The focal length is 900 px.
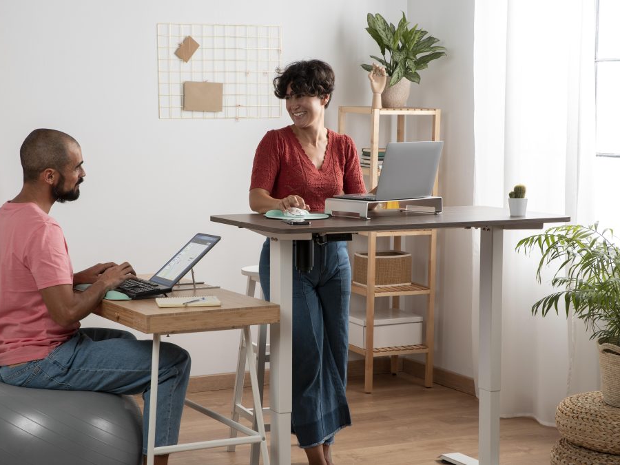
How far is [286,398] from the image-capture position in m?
2.82

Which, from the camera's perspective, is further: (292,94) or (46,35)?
(46,35)

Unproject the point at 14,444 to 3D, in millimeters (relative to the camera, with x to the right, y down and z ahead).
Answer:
(-855, 613, 2579)

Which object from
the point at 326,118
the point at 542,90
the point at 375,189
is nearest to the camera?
the point at 375,189

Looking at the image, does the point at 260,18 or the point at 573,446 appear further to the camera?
the point at 260,18

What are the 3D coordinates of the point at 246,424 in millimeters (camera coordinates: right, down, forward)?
(-295, 891, 4149)

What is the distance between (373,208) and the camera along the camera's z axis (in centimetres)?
317

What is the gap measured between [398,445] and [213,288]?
1259 millimetres

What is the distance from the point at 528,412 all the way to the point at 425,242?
115cm

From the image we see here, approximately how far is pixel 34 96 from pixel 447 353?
2.51 meters

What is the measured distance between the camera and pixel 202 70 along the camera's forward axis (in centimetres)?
456

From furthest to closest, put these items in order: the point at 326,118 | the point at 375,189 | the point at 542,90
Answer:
the point at 326,118, the point at 542,90, the point at 375,189

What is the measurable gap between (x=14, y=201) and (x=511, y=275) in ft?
7.65

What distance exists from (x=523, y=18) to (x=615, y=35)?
1.34 ft

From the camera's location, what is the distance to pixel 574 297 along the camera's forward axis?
3.25m

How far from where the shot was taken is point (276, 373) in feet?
9.24

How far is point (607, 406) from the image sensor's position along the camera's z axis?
3.20m

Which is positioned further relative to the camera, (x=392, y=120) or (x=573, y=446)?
(x=392, y=120)

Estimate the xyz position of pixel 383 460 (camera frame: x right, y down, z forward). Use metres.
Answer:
(0.30, 0.92, 3.62)

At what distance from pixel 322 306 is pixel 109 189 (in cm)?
163

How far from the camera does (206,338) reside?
469 cm

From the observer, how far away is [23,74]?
4.20 meters

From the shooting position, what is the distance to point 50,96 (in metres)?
4.26
